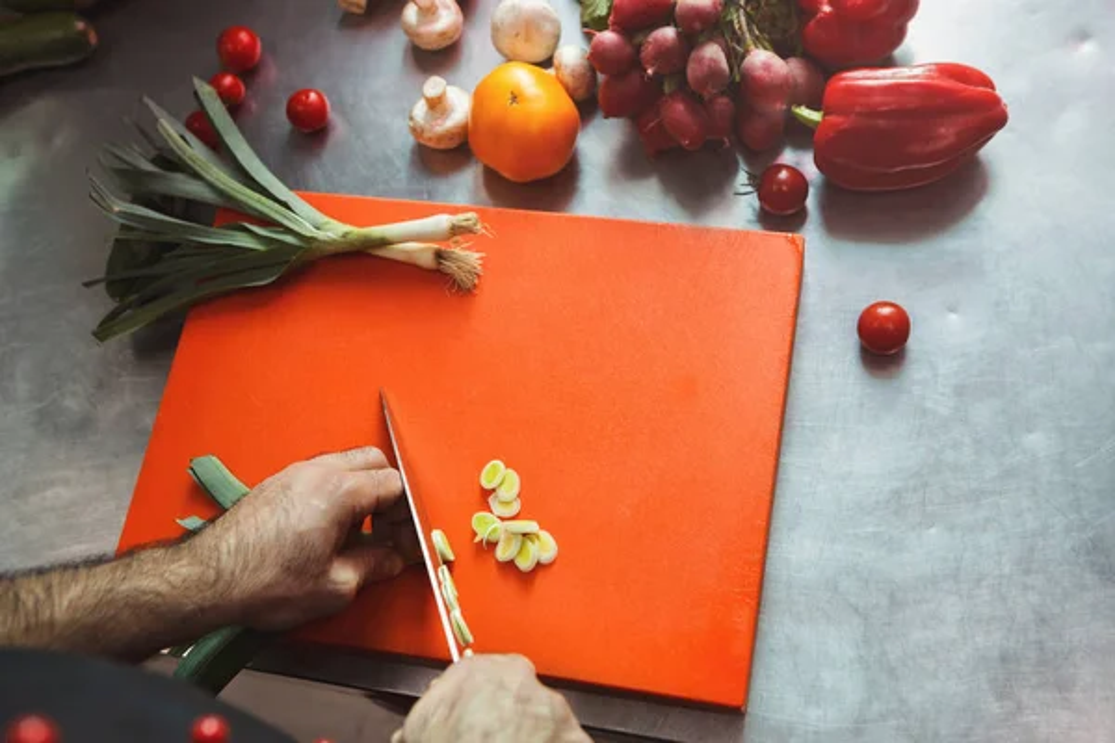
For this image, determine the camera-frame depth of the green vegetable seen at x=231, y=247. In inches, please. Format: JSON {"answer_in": 45.8}
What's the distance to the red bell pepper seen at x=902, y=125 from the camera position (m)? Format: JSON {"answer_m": 1.144}
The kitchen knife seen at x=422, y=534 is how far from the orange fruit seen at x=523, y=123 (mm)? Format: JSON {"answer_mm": 303}
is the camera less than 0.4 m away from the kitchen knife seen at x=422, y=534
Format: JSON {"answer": false}
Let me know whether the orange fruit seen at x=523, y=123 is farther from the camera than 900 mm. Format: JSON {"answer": true}
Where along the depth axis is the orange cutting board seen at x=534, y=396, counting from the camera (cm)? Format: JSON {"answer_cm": 112.5}
